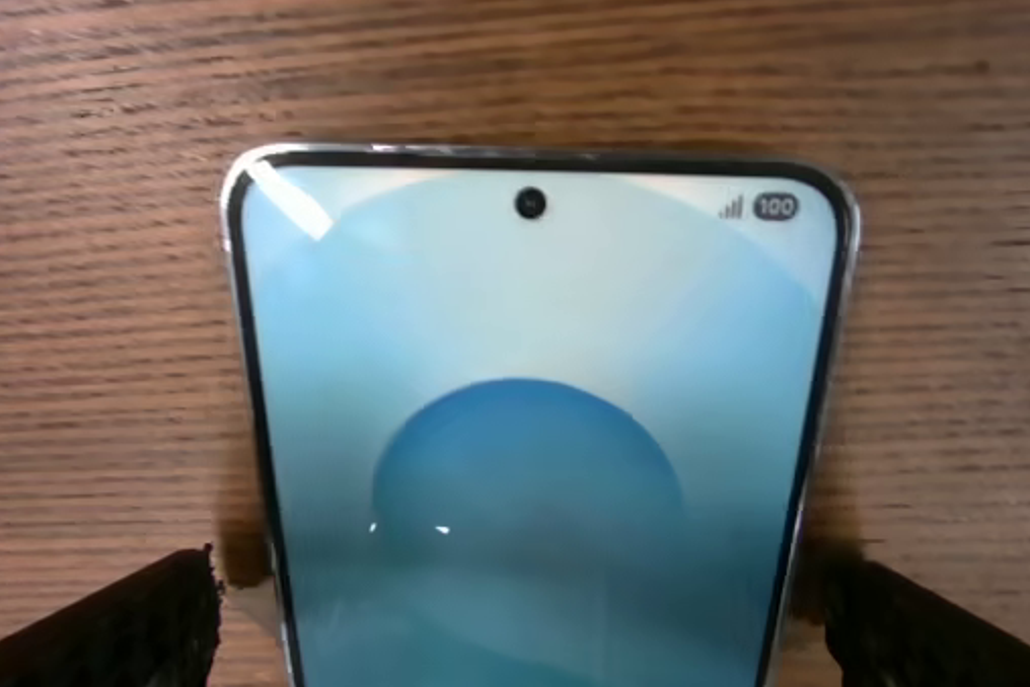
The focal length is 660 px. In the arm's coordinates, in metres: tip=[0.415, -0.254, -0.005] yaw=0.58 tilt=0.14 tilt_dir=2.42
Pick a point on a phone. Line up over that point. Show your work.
Phone: at (534, 459)
Spot straight below the gripper: (530, 588)
Offset right in the picture ≈ 0.001 m
Offset up in the picture ≈ 0.021 m
Picture right, in the arm's axes = (cos(yaw), sin(yaw)) = (cos(0.58), sin(0.58)) = (0.836, 0.548)
Picture up, in the arm's axes = (-sin(yaw), cos(yaw)) = (-0.548, 0.836)
Move = offset right × picture right + offset up × picture up = 0.001 × (0.836, 0.548) + 0.021 × (-0.548, 0.836) = (-0.011, 0.018) m
Goal = tip + move = (0.415, -0.254) + (-0.011, 0.018) = (0.404, -0.236) m
Length of the move = √((-0.011)² + 0.018²) = 0.021 m
Lined up before moving (within 0.02 m)? 0.021 ≥ 0.02, so no
